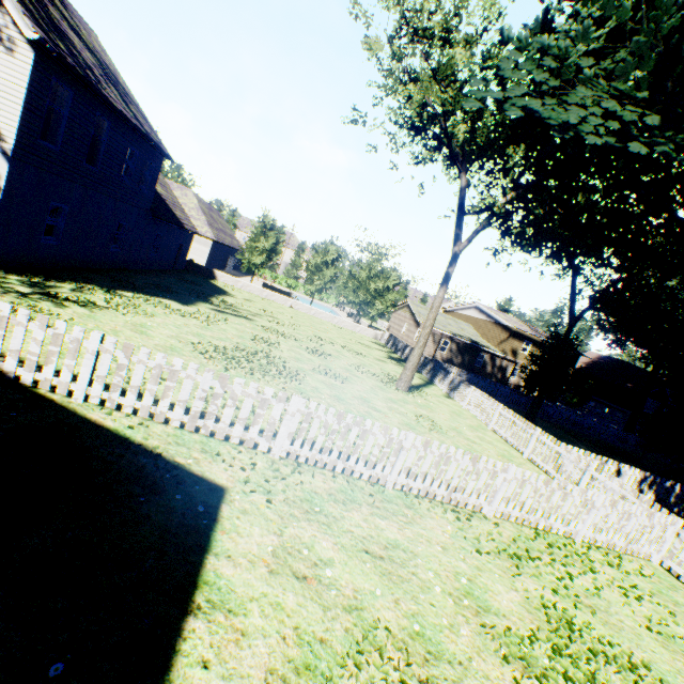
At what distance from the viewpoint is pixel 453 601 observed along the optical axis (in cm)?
481

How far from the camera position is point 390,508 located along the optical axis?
6457mm

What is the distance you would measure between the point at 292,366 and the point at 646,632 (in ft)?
36.6

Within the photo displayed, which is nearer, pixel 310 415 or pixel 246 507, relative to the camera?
pixel 246 507

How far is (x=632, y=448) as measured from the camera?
94.0 ft

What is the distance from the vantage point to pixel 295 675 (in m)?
3.17

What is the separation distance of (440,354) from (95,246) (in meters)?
34.4

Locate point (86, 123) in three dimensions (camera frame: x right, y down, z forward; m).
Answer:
(-9.65, -8.24, 12.90)

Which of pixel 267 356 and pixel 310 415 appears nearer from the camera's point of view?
pixel 310 415

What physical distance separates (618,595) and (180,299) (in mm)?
18724

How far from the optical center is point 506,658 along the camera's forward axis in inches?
164

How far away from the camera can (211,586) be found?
12.1ft

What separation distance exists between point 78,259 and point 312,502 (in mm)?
16206

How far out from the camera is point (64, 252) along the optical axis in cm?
1430

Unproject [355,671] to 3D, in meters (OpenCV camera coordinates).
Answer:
(0.13, 3.29, 3.41)

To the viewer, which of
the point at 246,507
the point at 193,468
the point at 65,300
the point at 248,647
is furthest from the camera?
the point at 65,300

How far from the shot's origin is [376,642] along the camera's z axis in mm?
3783

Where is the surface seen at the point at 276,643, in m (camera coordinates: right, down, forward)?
(-0.65, 2.98, 3.38)

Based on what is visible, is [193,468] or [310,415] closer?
[193,468]

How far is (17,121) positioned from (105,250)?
7.55m

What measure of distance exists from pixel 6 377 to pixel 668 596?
1345 centimetres

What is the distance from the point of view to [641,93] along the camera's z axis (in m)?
10.2

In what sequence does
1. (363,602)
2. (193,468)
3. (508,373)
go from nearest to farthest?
(363,602)
(193,468)
(508,373)
